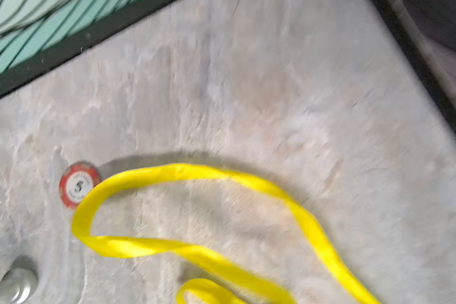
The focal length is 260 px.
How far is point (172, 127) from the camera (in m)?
0.24
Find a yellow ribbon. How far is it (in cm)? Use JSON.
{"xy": [195, 250], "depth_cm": 22.1}
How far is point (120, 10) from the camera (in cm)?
27.3
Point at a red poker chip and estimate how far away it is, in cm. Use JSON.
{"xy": [78, 186], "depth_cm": 24.1}
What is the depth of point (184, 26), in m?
0.25
